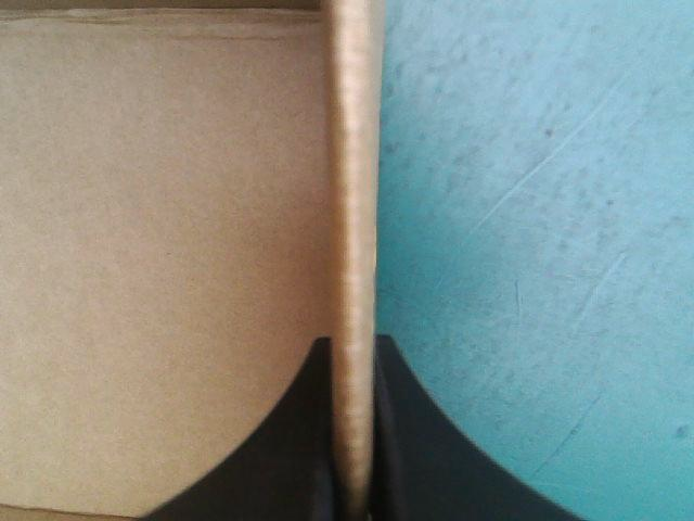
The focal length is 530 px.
Which of pixel (x=135, y=458) or pixel (x=233, y=116) is the shorter distance from the camera? The closer one is pixel (x=233, y=116).
In this picture, how far from the camera is pixel (x=440, y=432)? 8.1 centimeters or so.
Find the distance between pixel (x=268, y=279) and the camera. Its depth is about 18.2 centimeters.
Estimate the true distance between pixel (x=135, y=458) and pixel (x=268, y=279). 8.7 centimeters
Compute the depth of pixel (x=631, y=294) in camera coordinates. Close to 18.7 centimeters.
